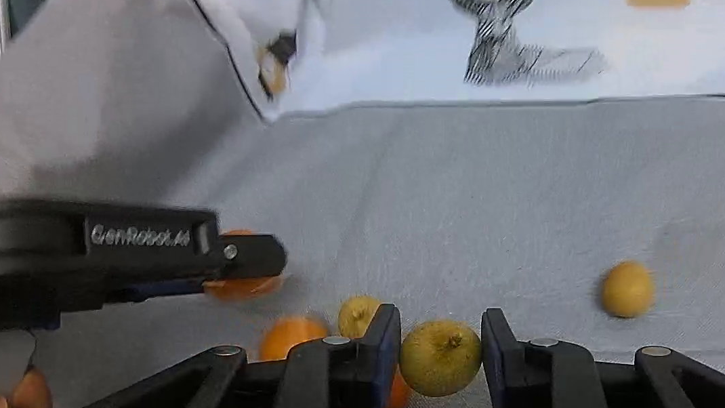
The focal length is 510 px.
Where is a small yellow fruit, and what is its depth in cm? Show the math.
Position in the image: (440, 353)
Edges: (440, 320), (440, 396)
Span in pixels = 396 - 320 = 76 px
Physical span: about 2.1 cm
Distance = focal length * physical span / span in pixels = 510 * 2.1 / 76 = 14.1 cm
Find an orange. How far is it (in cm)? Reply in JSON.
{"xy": [290, 328], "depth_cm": 23.4}
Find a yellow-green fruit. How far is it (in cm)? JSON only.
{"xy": [358, 310], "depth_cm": 24.8}
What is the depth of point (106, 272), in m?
0.12
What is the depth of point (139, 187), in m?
0.32
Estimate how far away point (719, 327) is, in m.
0.22
